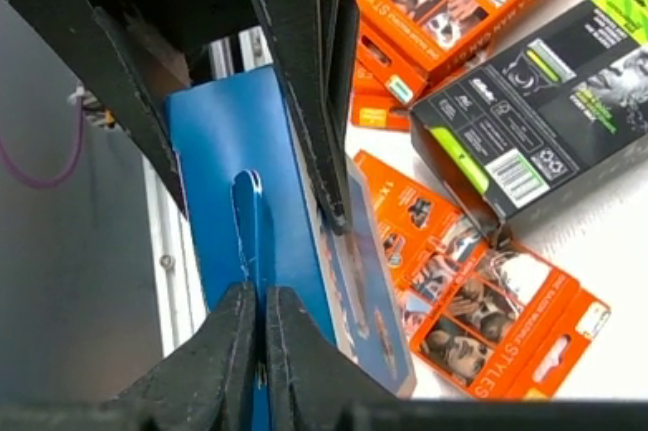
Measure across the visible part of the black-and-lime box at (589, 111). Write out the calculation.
True size ≈ 10.2 cm
Edge pixels: (539, 30), (624, 168)
Size in the image = √((624 − 539)² + (168 − 30)²) = 162 px
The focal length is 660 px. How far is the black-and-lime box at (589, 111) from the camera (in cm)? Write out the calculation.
Depth = focal length × true size / size in the image = 660 × 10.2 / 162 = 41.6 cm
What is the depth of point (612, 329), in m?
0.41
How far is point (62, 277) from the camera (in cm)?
57.1
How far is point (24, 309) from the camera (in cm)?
57.5
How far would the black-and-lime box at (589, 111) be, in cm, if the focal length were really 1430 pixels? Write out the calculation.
Depth = focal length × true size / size in the image = 1430 × 10.2 / 162 = 90.0 cm
